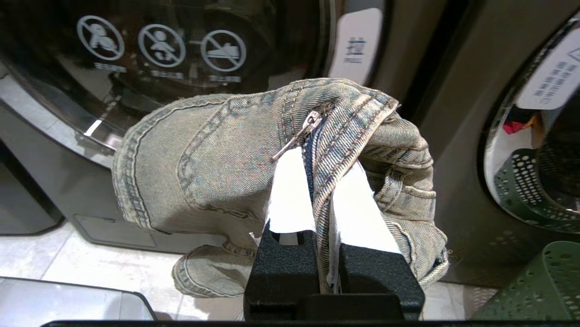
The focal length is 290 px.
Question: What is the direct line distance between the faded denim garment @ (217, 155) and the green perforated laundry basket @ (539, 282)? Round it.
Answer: Just about 24 inches.

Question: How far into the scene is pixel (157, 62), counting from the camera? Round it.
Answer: I'd estimate 15 inches.

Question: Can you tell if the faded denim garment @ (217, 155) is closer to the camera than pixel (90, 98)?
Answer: Yes

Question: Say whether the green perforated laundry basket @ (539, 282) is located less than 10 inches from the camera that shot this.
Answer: No

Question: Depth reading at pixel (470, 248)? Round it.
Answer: Maybe 25 inches.

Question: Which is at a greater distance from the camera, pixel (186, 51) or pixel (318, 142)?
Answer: Farther: pixel (186, 51)

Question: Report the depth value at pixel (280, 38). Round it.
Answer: 14 inches.

